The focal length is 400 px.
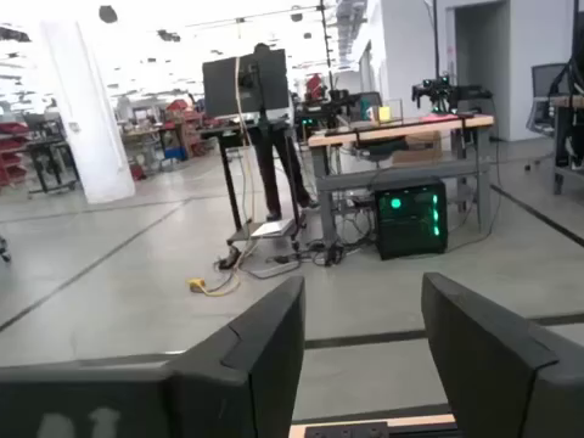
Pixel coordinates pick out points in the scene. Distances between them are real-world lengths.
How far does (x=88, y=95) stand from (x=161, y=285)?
10.667 ft

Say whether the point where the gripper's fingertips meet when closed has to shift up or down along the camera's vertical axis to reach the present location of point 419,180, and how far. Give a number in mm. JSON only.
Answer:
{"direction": "up", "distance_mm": 263}

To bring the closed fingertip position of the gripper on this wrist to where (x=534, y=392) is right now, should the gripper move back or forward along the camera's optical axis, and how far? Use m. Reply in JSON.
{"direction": "back", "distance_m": 0.054}

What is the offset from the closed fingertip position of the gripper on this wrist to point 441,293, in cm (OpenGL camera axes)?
(1.5, 0.3, 2.0)

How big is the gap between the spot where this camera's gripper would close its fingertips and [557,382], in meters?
0.060

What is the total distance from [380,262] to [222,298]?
1036 mm

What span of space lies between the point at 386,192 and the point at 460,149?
2.494 feet

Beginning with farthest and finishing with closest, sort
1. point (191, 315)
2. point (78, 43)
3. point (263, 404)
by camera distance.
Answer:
point (78, 43), point (191, 315), point (263, 404)

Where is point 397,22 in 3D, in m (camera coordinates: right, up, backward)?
(1.129, 2.104, -4.139)

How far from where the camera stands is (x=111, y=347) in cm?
214.9

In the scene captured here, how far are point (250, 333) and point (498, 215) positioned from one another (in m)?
3.306

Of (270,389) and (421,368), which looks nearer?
(270,389)

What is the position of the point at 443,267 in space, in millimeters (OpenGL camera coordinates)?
(926, -293, -2335)

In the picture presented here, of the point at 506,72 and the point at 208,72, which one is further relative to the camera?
the point at 506,72

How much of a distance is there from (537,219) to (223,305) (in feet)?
7.610

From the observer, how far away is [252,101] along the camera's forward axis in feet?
9.350

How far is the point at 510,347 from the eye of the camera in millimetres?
61

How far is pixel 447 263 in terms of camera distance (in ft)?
7.793

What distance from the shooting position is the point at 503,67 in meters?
4.516

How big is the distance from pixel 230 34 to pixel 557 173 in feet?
13.359

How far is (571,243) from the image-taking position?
2.338m

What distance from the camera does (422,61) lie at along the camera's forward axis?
13.802 ft

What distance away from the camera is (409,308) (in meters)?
1.995

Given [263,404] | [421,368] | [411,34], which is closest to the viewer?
[263,404]

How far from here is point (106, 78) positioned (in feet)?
17.732

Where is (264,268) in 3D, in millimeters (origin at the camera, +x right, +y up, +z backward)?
(-186, -345, -2787)

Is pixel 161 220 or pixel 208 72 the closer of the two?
pixel 208 72
